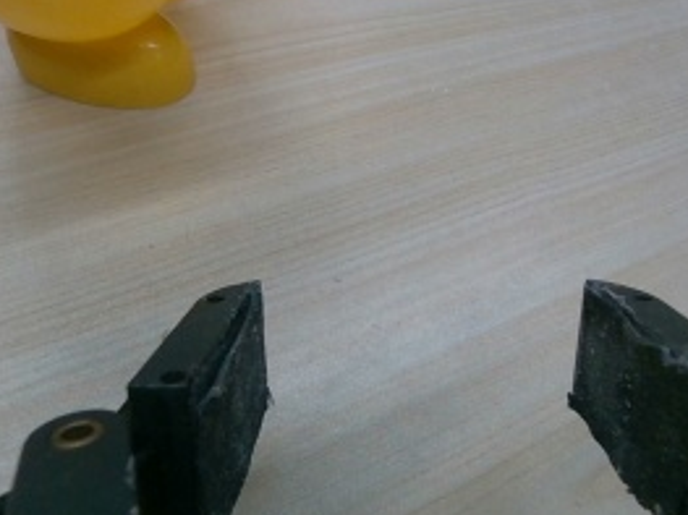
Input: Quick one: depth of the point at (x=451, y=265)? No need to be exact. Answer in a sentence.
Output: The estimated depth of the point at (x=451, y=265) from the camera is 153 mm.
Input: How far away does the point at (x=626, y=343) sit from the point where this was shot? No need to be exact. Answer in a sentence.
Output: As far as I can tell, the point at (x=626, y=343) is 81 mm from the camera.
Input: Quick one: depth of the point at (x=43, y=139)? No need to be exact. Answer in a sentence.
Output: As far as I can tell, the point at (x=43, y=139) is 160 mm from the camera.
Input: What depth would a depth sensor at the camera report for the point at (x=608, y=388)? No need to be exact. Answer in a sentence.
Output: The point at (x=608, y=388) is at a depth of 87 mm.
